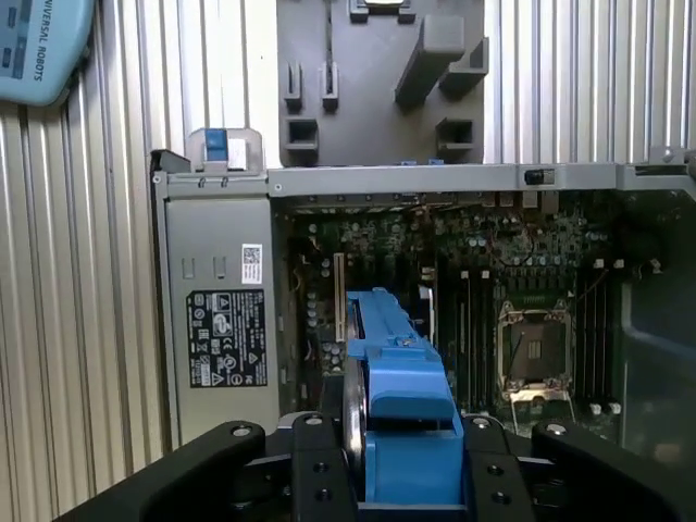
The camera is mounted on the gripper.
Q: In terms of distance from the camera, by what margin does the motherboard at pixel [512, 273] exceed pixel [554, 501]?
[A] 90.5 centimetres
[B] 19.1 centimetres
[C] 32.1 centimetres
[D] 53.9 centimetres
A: [C] 32.1 centimetres
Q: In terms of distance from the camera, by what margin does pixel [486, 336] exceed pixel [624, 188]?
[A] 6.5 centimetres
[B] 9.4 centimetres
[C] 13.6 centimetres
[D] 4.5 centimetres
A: [C] 13.6 centimetres
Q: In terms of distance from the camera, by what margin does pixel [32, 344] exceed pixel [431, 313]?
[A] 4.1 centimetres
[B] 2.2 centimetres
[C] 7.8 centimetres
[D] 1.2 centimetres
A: [C] 7.8 centimetres
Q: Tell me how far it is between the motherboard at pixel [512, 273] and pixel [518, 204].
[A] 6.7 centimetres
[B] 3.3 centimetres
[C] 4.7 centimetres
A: [A] 6.7 centimetres
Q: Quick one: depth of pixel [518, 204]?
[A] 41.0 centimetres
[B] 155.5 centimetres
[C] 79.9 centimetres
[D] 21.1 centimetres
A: [A] 41.0 centimetres
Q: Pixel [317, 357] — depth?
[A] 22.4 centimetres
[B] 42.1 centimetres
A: [B] 42.1 centimetres
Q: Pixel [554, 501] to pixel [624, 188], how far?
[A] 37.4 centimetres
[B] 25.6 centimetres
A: [B] 25.6 centimetres
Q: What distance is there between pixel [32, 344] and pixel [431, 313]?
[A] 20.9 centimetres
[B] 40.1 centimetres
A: [B] 40.1 centimetres
